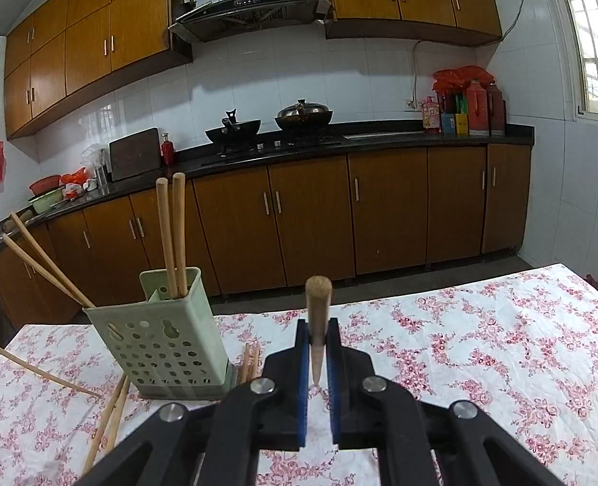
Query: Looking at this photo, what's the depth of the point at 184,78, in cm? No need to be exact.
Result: 166 centimeters.
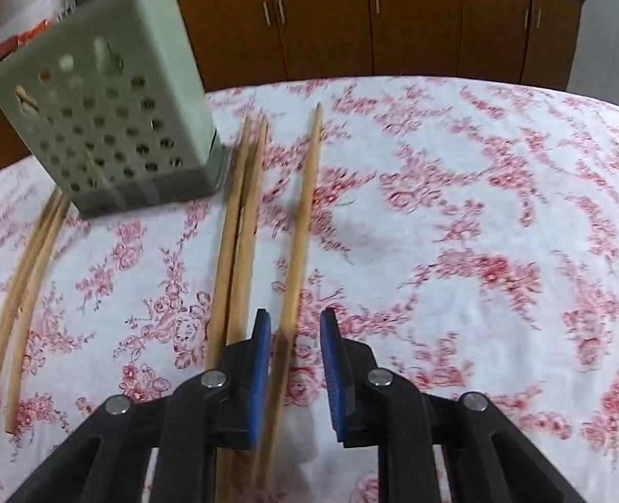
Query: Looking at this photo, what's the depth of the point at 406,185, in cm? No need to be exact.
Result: 19 centimeters.
